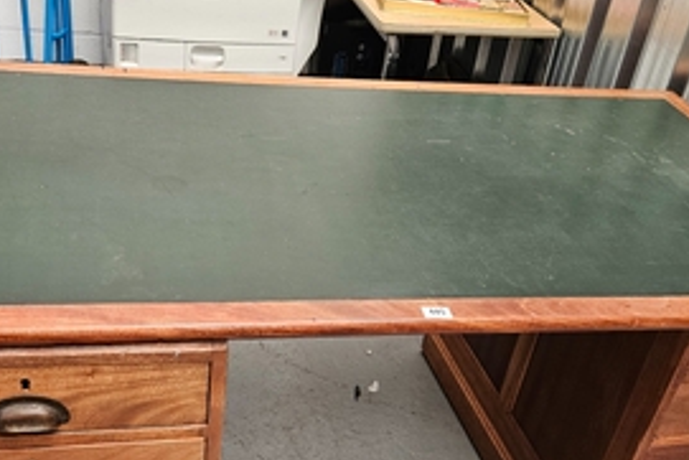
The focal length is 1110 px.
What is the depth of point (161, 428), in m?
1.557
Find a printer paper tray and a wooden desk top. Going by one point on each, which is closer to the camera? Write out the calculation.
Printer paper tray: at (202, 57), depth ~ 294.7 cm
Wooden desk top: at (311, 212), depth ~ 169.9 cm
Compare the depths: 169.9 < 294.7
Closer: wooden desk top
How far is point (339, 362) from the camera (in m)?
2.548
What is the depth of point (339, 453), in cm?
229.5
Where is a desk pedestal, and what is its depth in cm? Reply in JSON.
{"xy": [652, 443], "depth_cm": 186.0}
